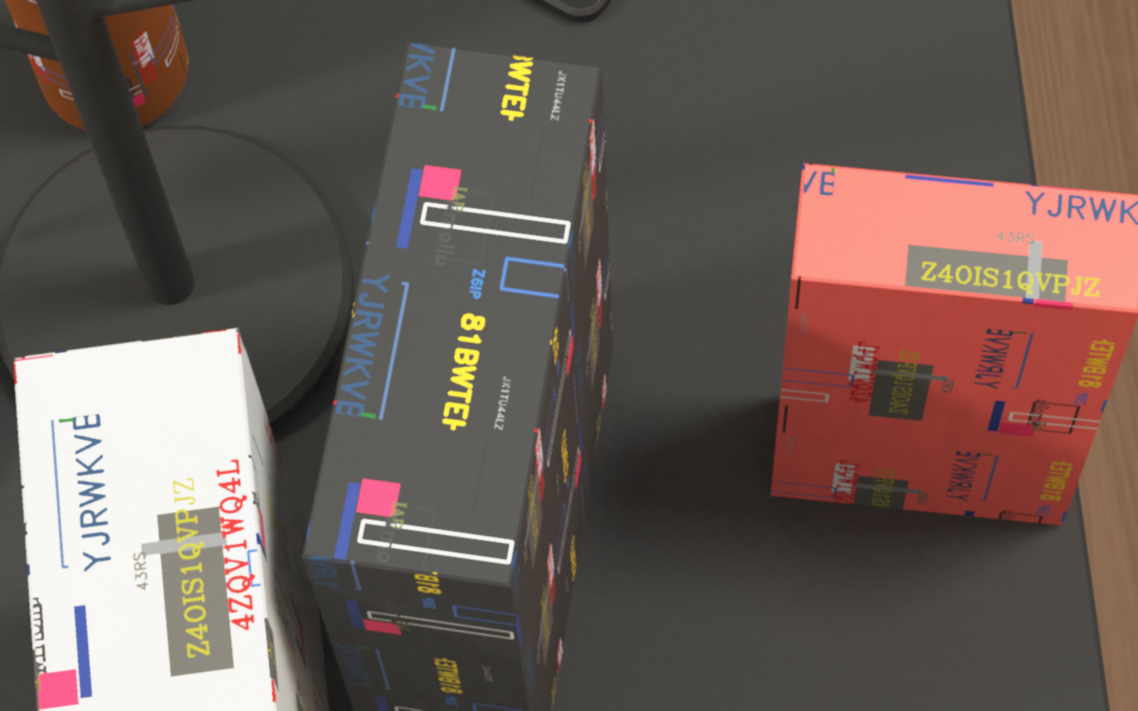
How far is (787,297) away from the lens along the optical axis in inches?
41.04

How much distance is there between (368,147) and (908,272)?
0.279 m

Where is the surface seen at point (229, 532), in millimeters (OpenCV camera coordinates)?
(-90, 47, 808)

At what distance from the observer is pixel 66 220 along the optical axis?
1.046m

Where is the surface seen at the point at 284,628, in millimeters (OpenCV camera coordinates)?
(-80, 76, 850)

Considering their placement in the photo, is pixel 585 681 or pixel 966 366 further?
pixel 585 681

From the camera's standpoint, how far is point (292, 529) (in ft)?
3.056

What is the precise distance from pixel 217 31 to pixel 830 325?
31.1 cm

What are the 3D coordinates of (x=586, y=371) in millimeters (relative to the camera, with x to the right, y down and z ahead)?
(5, 5, 938)

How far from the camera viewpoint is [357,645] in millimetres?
863

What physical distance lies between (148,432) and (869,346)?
0.214 m

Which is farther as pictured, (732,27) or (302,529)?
(732,27)

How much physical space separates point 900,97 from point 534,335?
0.295 m

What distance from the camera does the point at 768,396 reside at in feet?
3.374

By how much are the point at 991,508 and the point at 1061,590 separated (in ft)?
0.116

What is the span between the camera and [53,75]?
3.398 feet

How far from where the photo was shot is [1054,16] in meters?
2.000

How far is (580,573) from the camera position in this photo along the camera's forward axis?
1006mm

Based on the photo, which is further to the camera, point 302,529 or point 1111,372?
point 302,529

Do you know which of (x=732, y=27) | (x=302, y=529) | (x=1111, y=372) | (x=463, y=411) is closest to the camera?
(x=463, y=411)

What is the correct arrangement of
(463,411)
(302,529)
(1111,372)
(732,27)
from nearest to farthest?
(463,411) < (1111,372) < (302,529) < (732,27)

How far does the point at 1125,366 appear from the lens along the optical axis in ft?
6.242

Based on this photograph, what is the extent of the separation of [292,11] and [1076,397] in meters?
0.340
